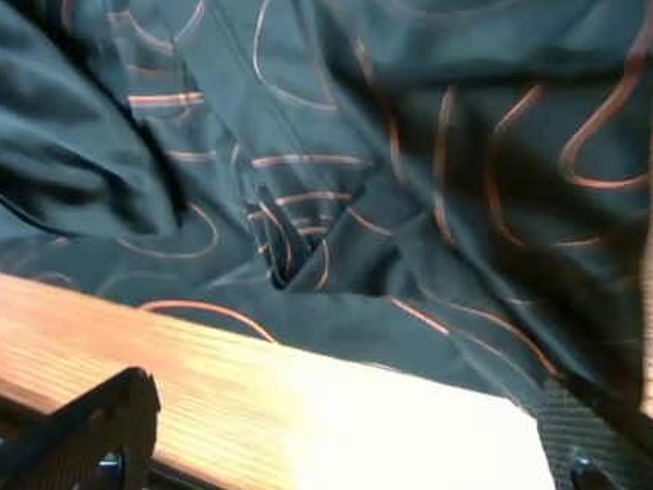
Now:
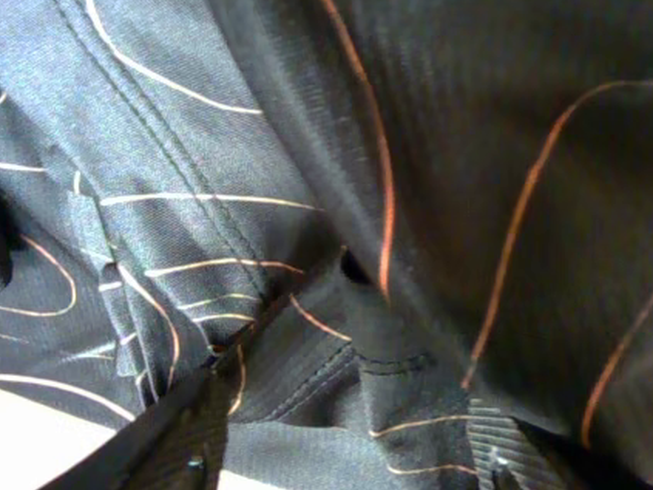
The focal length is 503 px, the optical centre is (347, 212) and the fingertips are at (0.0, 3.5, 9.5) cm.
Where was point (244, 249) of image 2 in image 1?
[326, 186]
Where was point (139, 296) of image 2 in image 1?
[270, 219]
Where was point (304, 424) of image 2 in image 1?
[365, 293]
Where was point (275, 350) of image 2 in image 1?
[340, 240]
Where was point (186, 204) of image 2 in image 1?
[296, 161]
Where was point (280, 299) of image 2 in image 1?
[344, 213]
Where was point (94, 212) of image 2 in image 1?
[233, 177]
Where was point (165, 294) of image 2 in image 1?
[285, 215]
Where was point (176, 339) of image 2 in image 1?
[289, 248]
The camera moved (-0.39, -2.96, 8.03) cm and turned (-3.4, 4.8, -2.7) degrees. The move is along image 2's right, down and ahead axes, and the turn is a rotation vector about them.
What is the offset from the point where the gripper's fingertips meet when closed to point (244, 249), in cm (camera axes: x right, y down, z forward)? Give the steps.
Same point in image 1: (326, 186)
Lens distortion: small
Without the rotation = (326, 186) rotated by (3.4, -4.8, 2.7) degrees = (285, 154)
Parallax in y = 154 - 249 = -95 px
Pixels from centre = 154 - 212 = -58 px
Depth = (focal length × move down - pixels from centre × move ahead) / parallax = (503 × (-2.96) - (-58) × 8.03) / (-95) = (-1488.88 - (-465.74)) / (-95) = -1023.14 / (-95) = 10.8 cm
Right of the camera = (x - centre x) × depth / focal length = (244 - 347) × 10.8 / 503 = -2.2 cm
Down from the camera = (y - centre y) × depth / focal length = (249 - 212) × 10.8 / 503 = 0.8 cm
Offset = (right, down, depth) - fingertips = (-2.2, 0.8, 10.8) - (0.0, 3.5, 9.5) = (-2.2, -2.7, 1.3) cm
Between the fingers? no
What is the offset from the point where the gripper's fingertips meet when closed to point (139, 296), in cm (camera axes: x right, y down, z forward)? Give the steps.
Same point in image 1: (270, 219)
Lens distortion: small
Without the rotation = (270, 219) rotated by (3.4, -4.8, 2.7) degrees = (227, 184)
Parallax in y = 184 - 296 = -112 px
Pixels from centre = 184 - 212 = -28 px
Depth = (focal length × move down - pixels from centre × move ahead) / parallax = (503 × (-2.96) - (-28) × 8.03) / (-112) = (-1488.88 - (-224.84)) / (-112) = -1264.04 / (-112) = 11.3 cm
Right of the camera = (x - centre x) × depth / focal length = (139 - 347) × 11.3 / 503 = -4.7 cm
Down from the camera = (y - centre y) × depth / focal length = (296 - 212) × 11.3 / 503 = 1.9 cm
Offset = (right, down, depth) - fingertips = (-4.7, 1.9, 11.3) - (0.0, 3.5, 9.5) = (-4.7, -1.6, 1.8) cm
Between the fingers? no
